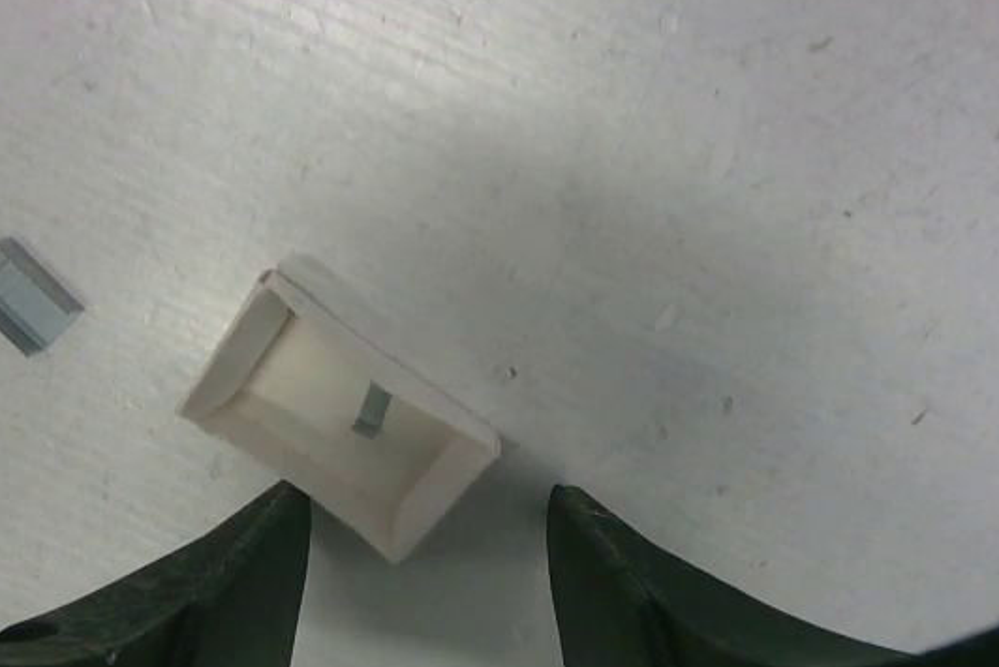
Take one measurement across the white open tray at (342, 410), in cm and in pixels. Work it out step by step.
Actual size ≈ 5.4 cm
Edges: (224, 338), (455, 499)
Apparent size = √((455 − 224)² + (499 − 338)²) = 282 px
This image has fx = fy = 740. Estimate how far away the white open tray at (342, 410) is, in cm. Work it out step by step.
Distance from the camera = focal length × actual size / apparent size = 740 × 5.4 / 282 = 14.2 cm
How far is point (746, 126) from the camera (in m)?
0.127
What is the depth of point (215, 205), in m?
0.135
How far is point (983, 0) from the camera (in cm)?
12.0
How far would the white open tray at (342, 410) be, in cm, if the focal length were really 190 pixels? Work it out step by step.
Distance from the camera = focal length × actual size / apparent size = 190 × 5.4 / 282 = 3.6 cm
